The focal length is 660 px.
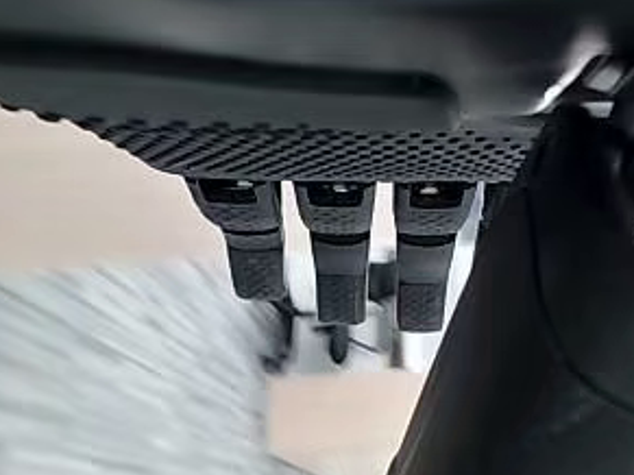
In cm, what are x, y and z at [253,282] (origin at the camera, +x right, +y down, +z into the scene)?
(-1.7, 1.2, 18.0)

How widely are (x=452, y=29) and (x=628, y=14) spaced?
0.013 meters

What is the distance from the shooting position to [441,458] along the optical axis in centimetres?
6.8

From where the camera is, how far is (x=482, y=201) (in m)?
0.158

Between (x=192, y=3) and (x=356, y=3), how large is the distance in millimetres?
13

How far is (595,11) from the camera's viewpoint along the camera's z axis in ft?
0.159

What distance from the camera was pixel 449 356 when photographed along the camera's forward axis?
0.222 feet

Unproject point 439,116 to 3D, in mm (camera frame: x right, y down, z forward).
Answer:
(11, -11, 62)

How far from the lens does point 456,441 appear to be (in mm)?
65

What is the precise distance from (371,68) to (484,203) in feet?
0.332

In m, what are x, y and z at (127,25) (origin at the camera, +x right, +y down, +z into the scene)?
(-0.015, -0.017, 0.057)

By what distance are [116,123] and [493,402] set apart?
50 mm

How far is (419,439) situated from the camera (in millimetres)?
73

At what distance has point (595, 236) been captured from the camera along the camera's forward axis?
5.2 cm

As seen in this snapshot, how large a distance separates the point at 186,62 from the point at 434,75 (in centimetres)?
2.1

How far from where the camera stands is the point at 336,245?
18.7 cm

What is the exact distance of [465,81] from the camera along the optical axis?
0.188 ft

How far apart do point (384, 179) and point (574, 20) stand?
0.044 m
